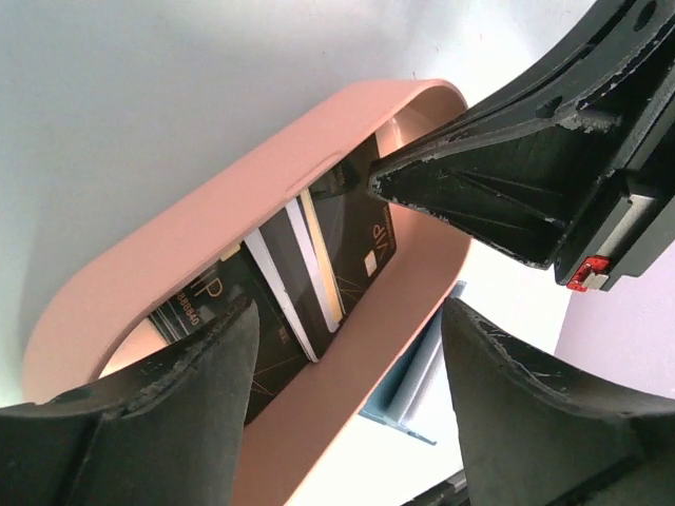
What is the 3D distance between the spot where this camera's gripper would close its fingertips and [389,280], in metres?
0.080

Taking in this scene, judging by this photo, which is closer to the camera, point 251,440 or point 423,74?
point 251,440

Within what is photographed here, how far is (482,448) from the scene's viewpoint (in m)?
0.101

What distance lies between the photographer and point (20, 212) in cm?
11.5

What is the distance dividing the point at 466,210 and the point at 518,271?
0.297m

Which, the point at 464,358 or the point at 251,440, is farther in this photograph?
the point at 251,440

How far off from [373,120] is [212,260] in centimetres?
7.2

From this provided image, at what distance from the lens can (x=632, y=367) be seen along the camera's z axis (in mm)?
685

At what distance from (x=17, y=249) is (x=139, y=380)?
0.200ft

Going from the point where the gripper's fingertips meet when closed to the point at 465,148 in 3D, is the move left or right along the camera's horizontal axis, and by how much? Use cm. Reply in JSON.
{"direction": "right", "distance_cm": 4.3}

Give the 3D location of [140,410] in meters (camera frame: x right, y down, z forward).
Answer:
(-0.029, 0.024, 0.069)

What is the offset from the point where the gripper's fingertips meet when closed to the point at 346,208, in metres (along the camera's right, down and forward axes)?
(0.000, -0.038, 0.047)

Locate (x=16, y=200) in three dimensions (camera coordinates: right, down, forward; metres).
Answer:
(-0.080, -0.013, 0.114)

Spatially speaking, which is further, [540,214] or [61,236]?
[540,214]

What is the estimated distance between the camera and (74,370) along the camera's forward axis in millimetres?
98

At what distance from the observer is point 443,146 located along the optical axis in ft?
0.545

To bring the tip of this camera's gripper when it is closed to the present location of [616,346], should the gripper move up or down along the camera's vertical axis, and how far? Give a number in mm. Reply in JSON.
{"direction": "down", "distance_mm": 131}

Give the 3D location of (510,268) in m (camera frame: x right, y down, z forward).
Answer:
(0.166, 0.015, 0.426)

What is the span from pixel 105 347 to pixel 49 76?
0.229 feet

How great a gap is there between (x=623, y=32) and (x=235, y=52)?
11.8 centimetres

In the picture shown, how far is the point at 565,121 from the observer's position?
136 mm

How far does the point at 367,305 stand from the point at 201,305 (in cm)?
9.0

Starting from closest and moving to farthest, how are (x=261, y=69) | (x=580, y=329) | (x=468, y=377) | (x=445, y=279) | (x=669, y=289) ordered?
(x=468, y=377) → (x=261, y=69) → (x=445, y=279) → (x=669, y=289) → (x=580, y=329)

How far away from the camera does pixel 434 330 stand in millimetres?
276

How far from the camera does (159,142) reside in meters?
0.139

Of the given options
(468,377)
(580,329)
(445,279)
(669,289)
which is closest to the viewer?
(468,377)

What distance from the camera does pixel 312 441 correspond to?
171 millimetres
